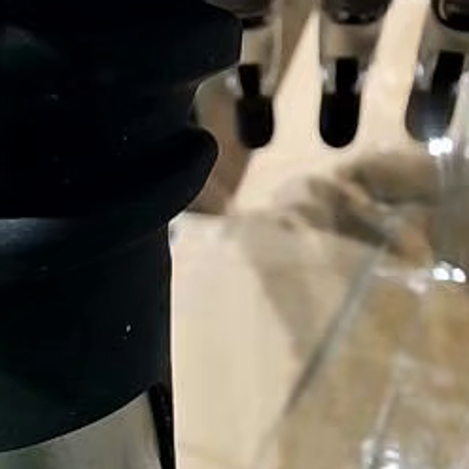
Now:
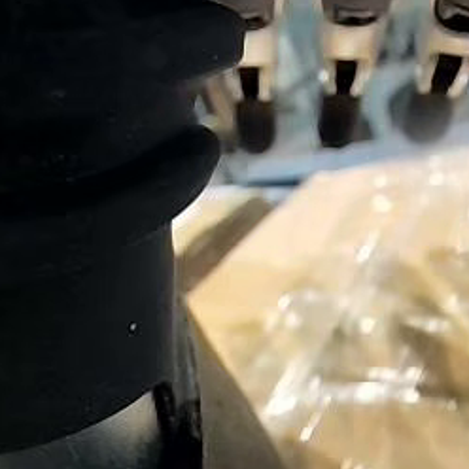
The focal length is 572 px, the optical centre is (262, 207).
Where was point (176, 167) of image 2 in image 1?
on the gripper
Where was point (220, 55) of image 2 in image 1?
on the gripper
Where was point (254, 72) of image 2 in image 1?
on the gripper
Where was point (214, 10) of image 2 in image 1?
on the gripper
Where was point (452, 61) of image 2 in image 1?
on the gripper
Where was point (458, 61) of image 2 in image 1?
on the gripper
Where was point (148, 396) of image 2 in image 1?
on the gripper
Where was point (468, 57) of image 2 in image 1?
on the gripper
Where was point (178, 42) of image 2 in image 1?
on the gripper
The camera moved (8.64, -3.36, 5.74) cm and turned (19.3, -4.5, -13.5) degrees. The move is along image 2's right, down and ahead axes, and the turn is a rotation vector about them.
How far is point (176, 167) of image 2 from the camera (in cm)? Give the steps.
In image 1: it moves with the camera, so can't triangulate
Depth ≈ 6.3 cm
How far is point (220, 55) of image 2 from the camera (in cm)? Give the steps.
In image 1: it moves with the camera, so can't triangulate
Depth ≈ 6.3 cm
